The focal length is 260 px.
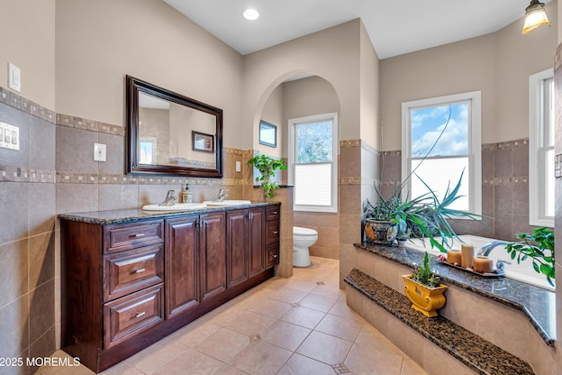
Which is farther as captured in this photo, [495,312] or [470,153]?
[470,153]

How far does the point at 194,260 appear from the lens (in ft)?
6.37

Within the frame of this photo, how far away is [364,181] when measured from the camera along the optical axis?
8.94 ft

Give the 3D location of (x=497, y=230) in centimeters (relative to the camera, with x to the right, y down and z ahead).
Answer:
(234, 46, 283)

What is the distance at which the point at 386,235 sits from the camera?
8.09ft

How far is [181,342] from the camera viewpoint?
5.70 ft

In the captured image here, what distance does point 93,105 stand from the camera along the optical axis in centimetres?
177

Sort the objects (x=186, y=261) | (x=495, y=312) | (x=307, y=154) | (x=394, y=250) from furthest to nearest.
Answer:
(x=307, y=154) → (x=394, y=250) → (x=186, y=261) → (x=495, y=312)

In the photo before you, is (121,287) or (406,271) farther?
(406,271)

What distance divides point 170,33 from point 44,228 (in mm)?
1870

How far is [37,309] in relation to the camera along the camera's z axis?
1.45 m

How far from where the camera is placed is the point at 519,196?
8.70 feet

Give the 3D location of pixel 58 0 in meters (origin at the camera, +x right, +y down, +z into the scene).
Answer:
(-1.39, -1.16, 1.60)

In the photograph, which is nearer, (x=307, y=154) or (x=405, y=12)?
(x=405, y=12)

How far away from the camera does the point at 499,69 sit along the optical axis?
9.29 ft

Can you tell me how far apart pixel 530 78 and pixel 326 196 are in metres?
2.48

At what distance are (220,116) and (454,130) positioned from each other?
2747 mm

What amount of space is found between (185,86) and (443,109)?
295 centimetres

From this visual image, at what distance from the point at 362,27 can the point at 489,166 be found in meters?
2.05

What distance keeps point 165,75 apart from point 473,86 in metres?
3.28

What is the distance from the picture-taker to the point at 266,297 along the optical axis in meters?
2.45

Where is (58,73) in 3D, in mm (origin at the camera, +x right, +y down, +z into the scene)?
(-1391, -714, 1608)

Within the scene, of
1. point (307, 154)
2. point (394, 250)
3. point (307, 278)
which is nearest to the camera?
point (394, 250)
